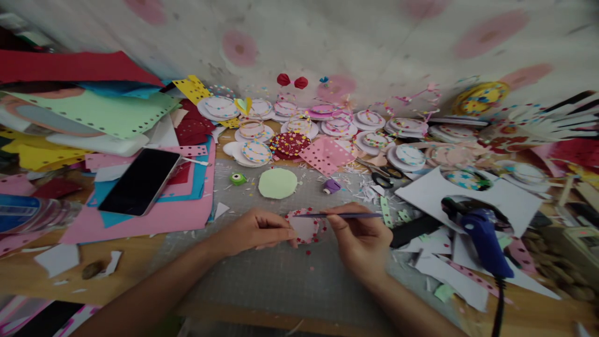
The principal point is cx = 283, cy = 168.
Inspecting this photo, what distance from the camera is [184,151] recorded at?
1.076 ft

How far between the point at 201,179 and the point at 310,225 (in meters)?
0.25

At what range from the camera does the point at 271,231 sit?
0.18 metres

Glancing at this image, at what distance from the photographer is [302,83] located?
34.2 centimetres

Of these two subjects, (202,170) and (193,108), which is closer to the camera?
(202,170)

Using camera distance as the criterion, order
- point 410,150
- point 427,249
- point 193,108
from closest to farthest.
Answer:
point 427,249 < point 410,150 < point 193,108

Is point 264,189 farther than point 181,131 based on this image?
No

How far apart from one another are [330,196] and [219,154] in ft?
0.92

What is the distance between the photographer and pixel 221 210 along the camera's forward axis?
0.28 metres

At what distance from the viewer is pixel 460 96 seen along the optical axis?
0.35m

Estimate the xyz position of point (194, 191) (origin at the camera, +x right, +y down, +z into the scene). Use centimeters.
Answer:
(-17.6, 6.1, 29.2)

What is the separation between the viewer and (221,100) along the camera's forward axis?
375 millimetres

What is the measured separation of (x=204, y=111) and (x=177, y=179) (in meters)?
0.23

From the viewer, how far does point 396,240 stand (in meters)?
0.23

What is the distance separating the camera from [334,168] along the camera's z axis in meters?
0.32

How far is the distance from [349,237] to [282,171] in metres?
0.19

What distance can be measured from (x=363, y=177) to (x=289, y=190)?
0.550 feet

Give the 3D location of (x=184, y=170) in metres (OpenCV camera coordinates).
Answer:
(-0.216, 0.007, 0.321)

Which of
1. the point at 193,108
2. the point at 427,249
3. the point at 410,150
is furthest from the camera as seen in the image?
the point at 193,108

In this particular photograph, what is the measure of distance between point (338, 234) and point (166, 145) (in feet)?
1.30

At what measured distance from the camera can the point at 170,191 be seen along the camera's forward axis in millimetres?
295

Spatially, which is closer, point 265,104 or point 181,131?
point 181,131

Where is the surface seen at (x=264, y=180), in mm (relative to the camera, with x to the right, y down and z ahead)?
(-40, 34, 299)
